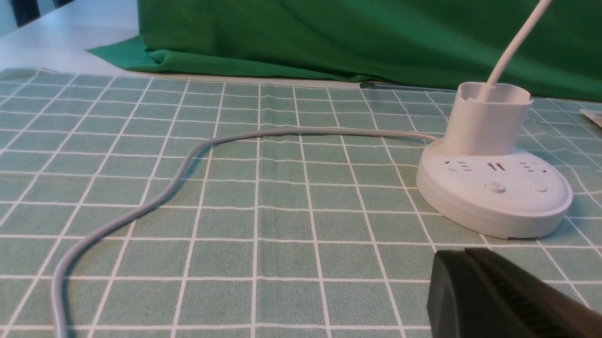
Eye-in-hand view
**Tell me how far into the scene the spot at pixel x=232, y=170 sits, measured from the camera. (Unit: millimetres) Answer in a sentence.**
That's 414 millimeters.

**Depth comparison between the spot at pixel x=315, y=261 and the spot at pixel x=364, y=59: which is farther? Answer in a sentence.**
The spot at pixel x=364, y=59 is further.

**Could you estimate how much farther the spot at pixel x=586, y=26 is from the camera than the spot at pixel x=103, y=202 (millimetres)? Answer in a sentence.**
Depth difference is 219 millimeters.

**What's the distance from my viewpoint to the spot at pixel x=284, y=47 (millimetres)? Answer in a sentence.**
I'd estimate 627 millimeters.

**How far away from the viewer does the spot at pixel x=393, y=15 sit (millimetres)? Tell me briefly.**
Close to 592 millimeters.

**I'd like to know the distance between the spot at pixel x=315, y=261 and the spot at pixel x=232, y=170. (Unit: millimetres) Answer in a sentence.**
It comes to 140 millimeters.

